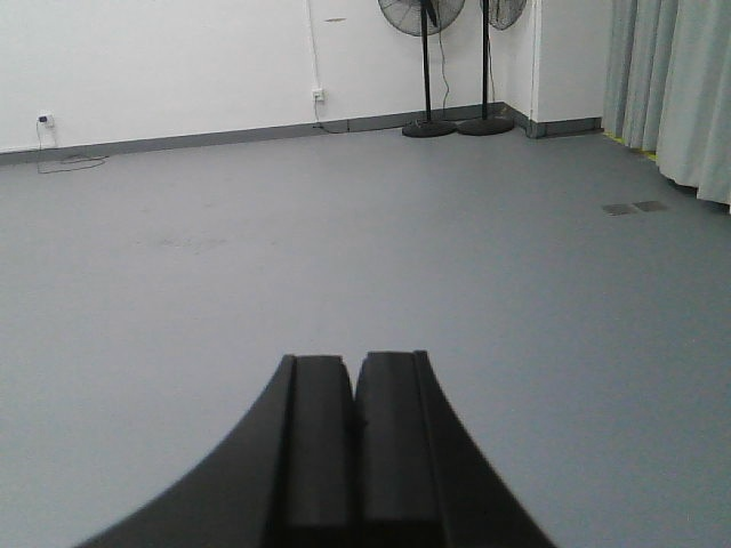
If I'm looking through this camera, how far away is the point at 711,31?
1: 2.21 m
2: 1.47 m
1
What is the depth value of the white wall at 173,56?
1: 6.46 m
2: 2.35 m
3: 3.89 m
3
distance from camera to the point at 138,469?
1: 1.89 m
2: 1.30 m
2
Please compute the straight-line distance between the white wall at 173,56 and the point at 711,31.
1: 6.80 m
2: 3.16 m
2
What is the distance between the point at 643,117 and the point at 599,283, measured point to point?
1: 1.52 m
2: 7.11 m
3: 3.28 m
4: 15.40 m
1
Tell me the distance from the viewpoint to the point at 127,119.
1: 7.76 m
2: 4.05 m
2
